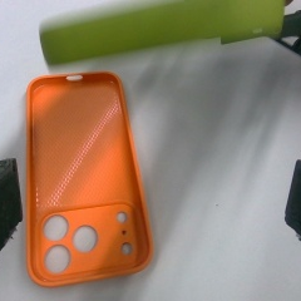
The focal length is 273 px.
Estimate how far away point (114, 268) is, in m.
0.170
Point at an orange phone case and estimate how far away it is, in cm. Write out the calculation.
Location: (83, 182)
Opposite edges: (77, 74), (91, 280)
Size in pixels = sqrt((91 - 77)^2 + (280 - 74)^2) = 206 px
Actual size ≈ 15.5 cm
Depth = focal length * actual size / size in pixels = 273 * 15.5 / 206 = 20.5 cm
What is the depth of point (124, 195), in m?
0.191
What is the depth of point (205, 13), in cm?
13.7
